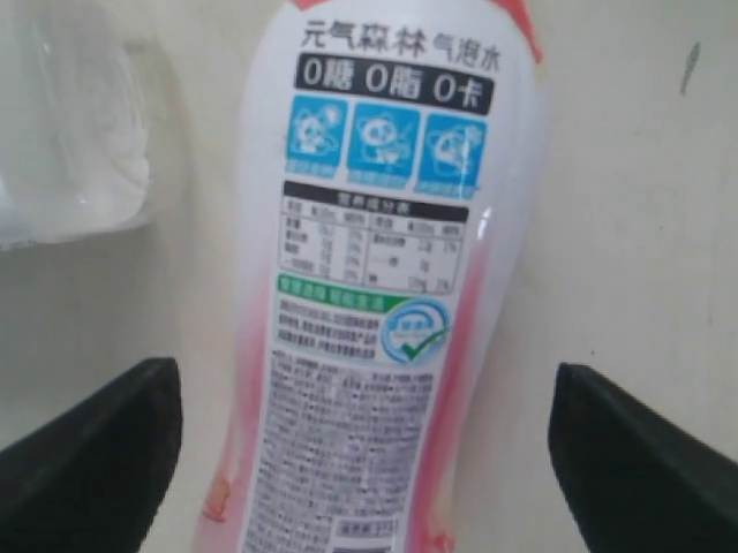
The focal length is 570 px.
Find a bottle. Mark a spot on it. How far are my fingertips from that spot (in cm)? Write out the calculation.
Where the fingertips would meet: pixel (374, 402), depth ≈ 12.0 cm
Bottle: pixel (381, 288), depth ≈ 10.4 cm
Forward = object depth − fingertip depth = 10.4 − 12.0 = -1.6 cm
Right of the fingertips ≈ 0.1 cm
Down from the fingertips ≈ -2.5 cm
Distance = √(forward² + right² + down²) = √((-1.6)² + 0.1² + (-2.5)²) = 3.0 cm
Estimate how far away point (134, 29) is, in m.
0.163
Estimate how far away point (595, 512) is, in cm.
10.0
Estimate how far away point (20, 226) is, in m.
0.113
